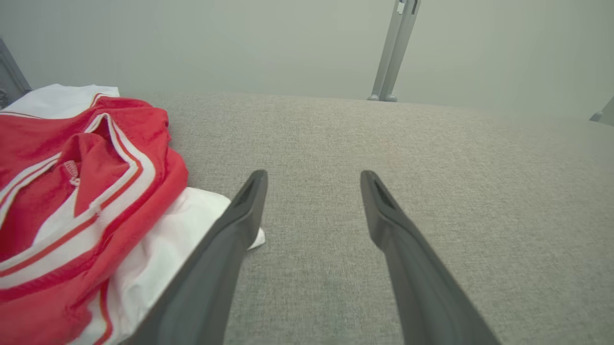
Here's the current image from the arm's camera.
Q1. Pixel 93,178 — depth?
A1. It's roughly 0.146 m from the lens.

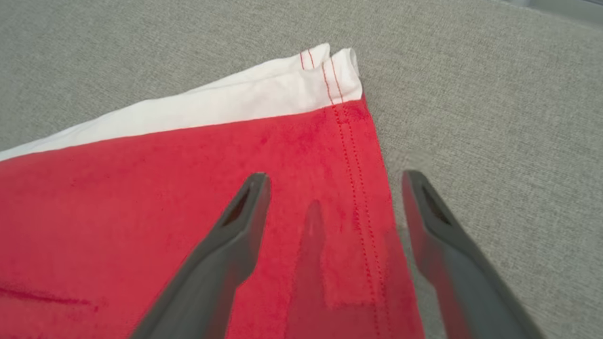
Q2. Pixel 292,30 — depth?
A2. It's roughly 0.198 m from the lens.

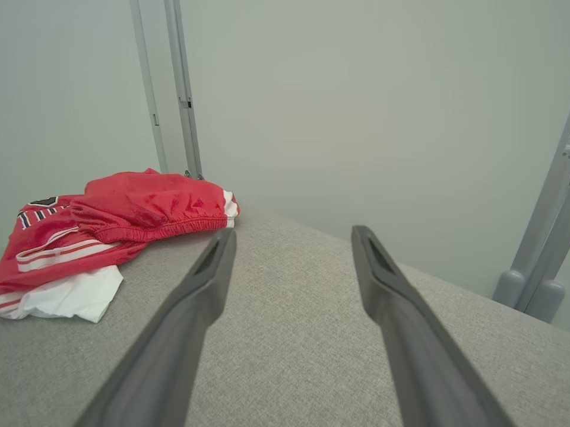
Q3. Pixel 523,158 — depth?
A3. It's roughly 0.461 m from the lens.

